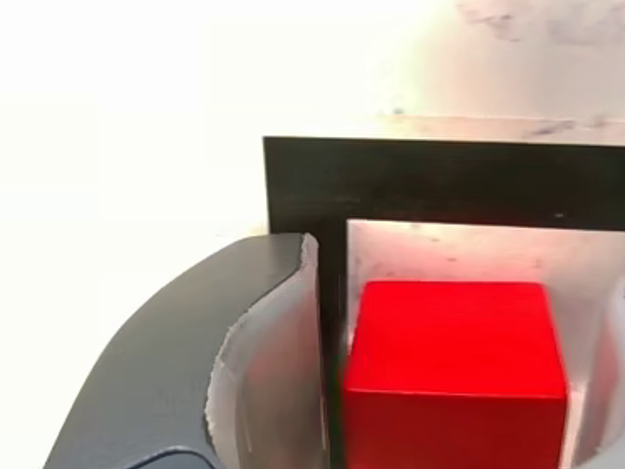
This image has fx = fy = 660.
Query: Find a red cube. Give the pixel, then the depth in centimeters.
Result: (456,386), 11.5 cm
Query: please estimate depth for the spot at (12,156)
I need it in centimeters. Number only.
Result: 15.4
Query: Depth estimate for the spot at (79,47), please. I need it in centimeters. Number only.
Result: 13.9
